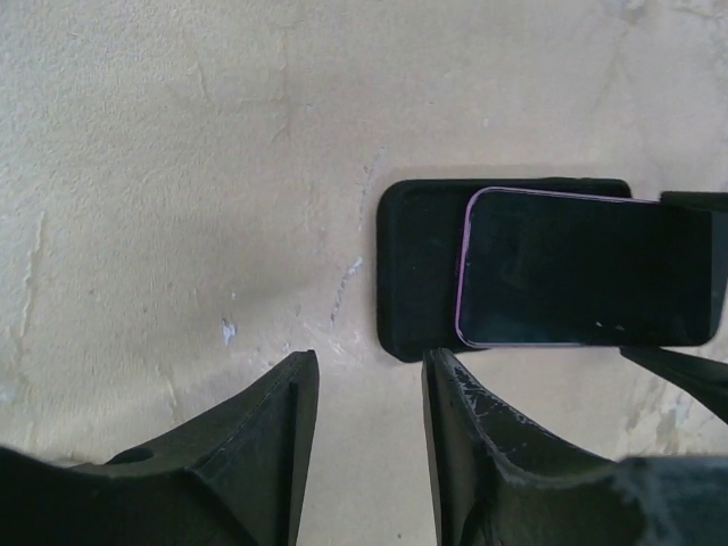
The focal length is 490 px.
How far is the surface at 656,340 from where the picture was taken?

around 23.5 cm

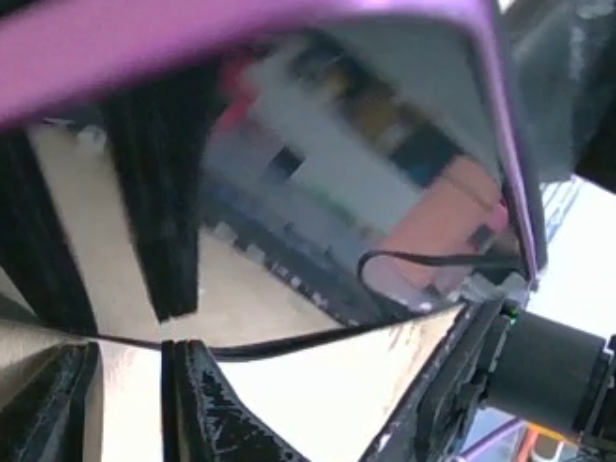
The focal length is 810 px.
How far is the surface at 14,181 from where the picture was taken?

around 7.0 cm

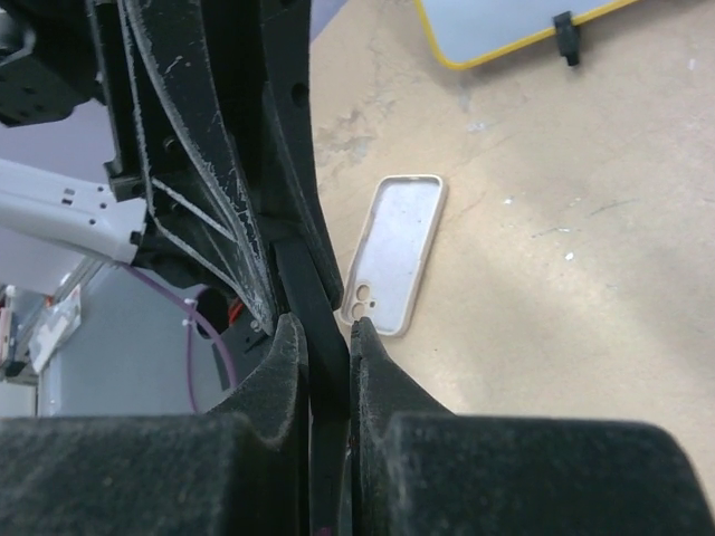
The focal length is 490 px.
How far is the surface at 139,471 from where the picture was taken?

around 3.1 cm

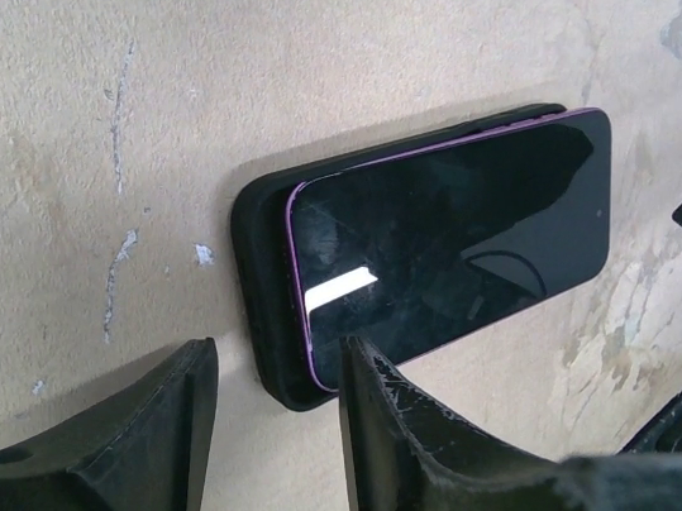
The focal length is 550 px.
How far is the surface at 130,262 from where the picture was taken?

around 13.7 cm

